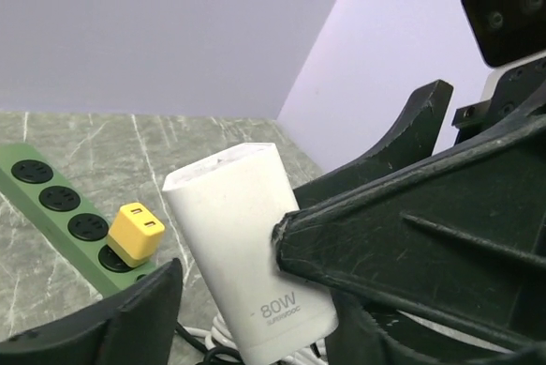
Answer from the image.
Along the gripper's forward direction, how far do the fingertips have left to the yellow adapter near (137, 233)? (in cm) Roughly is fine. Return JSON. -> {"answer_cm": 12}
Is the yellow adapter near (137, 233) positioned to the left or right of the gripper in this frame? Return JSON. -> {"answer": "left"}
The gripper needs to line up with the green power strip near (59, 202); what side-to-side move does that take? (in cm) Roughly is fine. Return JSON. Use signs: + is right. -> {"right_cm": -20}
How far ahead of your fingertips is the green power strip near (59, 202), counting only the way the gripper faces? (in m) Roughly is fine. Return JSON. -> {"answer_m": 0.16}
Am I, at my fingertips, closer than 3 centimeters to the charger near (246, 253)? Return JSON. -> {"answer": false}
